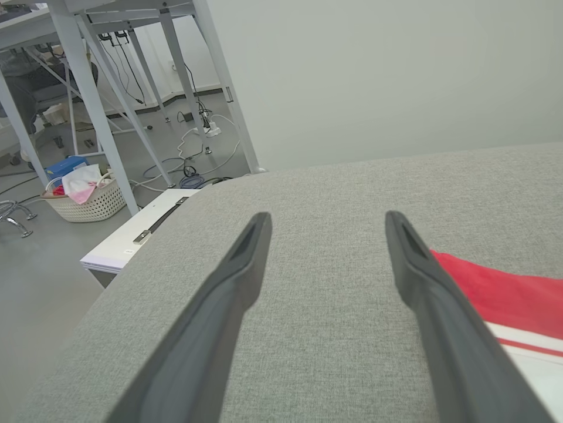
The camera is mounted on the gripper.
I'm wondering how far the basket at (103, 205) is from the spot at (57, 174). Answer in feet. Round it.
1
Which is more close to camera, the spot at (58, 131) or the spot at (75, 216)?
spot at (75, 216)
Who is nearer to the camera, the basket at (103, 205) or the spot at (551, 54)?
spot at (551, 54)
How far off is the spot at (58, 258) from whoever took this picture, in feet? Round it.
4
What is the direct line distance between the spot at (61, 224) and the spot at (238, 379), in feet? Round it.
5
